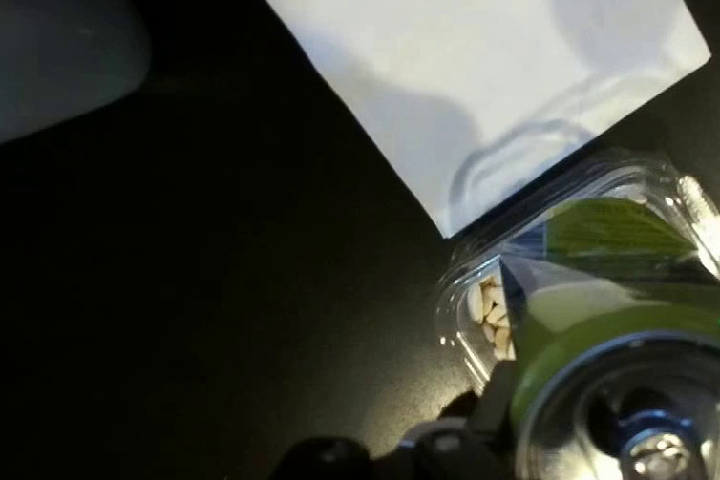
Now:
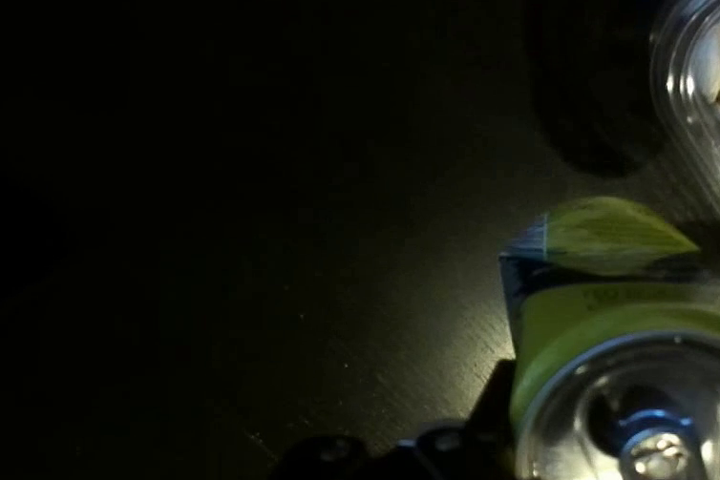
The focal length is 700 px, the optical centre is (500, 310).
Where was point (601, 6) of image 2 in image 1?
[419, 243]
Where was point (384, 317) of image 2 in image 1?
[258, 448]
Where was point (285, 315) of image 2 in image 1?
[177, 444]
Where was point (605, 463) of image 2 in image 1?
moved
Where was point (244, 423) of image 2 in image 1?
out of view
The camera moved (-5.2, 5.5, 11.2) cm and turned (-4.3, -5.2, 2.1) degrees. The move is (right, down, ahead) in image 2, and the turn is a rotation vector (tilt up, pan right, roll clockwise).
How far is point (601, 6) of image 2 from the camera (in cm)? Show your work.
In image 1: (419, 243)
Lens distortion: small
With the camera's turn undone = (419, 243) rotated by (4.3, 5.2, -2.1) degrees = (479, 192)
Shift in y = 192 − 6 = 186 px
Pixels from centre = 192 − 310 = -118 px
Depth = (focal length × move down − pixels from centre × move ahead) / shift = (700 × 5.5 − (-118) × 11.2) / 186 = (3850 − (-1321.6)) / 186 = 5171.6 / 186 = 27.8 cm
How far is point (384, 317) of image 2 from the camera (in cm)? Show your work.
In image 1: (258, 448)
Lens distortion: small
With the camera's turn undone = (258, 448) rotated by (4.3, 5.2, -2.1) degrees = (334, 399)
Shift in y = 399 − 317 = 82 px
Pixels from centre = 399 − 310 = 89 px
Depth = (focal length × move down − pixels from centre × move ahead) / shift = (700 × 5.5 − 89 × 11.2) / 82 = (3850 − 996.8) / 82 = 2853.2 / 82 = 34.8 cm
